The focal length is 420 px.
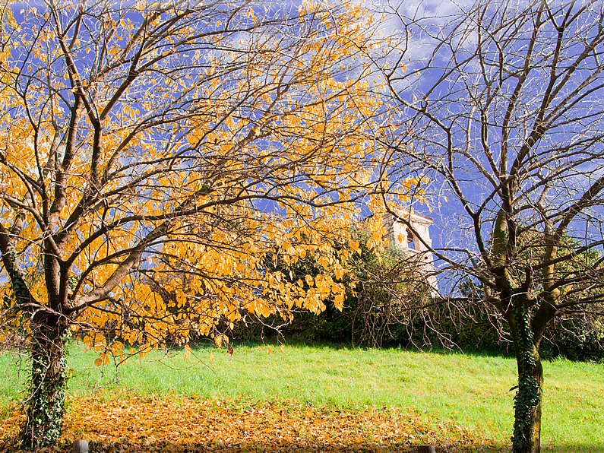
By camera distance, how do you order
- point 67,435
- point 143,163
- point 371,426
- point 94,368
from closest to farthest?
1. point 143,163
2. point 67,435
3. point 371,426
4. point 94,368

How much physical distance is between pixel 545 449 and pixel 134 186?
25.5 feet

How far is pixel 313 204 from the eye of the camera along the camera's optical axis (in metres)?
4.04

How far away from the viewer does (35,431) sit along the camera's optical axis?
16.8 ft

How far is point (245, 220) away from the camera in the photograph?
4.99 meters

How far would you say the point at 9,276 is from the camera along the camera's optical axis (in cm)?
535

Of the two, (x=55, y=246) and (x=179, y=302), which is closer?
(x=55, y=246)

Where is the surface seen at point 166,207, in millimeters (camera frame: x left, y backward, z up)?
(1514, -4702, 209)

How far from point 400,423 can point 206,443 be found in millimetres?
3611

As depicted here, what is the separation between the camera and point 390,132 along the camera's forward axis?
187 inches

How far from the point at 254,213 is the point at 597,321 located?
4981mm

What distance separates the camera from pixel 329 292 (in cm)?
548

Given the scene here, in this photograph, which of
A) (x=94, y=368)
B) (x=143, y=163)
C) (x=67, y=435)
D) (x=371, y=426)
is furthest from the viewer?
(x=94, y=368)

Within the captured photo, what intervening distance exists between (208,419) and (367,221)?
191 inches

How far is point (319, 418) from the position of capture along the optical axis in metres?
7.92

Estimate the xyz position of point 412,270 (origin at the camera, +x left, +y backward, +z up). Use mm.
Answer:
(-1331, -5068, -528)

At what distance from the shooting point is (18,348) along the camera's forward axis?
14.3ft

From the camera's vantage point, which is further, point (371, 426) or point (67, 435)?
point (371, 426)

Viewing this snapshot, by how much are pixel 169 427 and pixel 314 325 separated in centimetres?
857

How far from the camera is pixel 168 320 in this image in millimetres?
5468

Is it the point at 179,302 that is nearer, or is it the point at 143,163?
the point at 143,163

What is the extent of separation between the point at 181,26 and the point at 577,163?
14.1 feet

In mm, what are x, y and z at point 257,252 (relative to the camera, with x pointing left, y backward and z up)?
(502, -4782, -298)
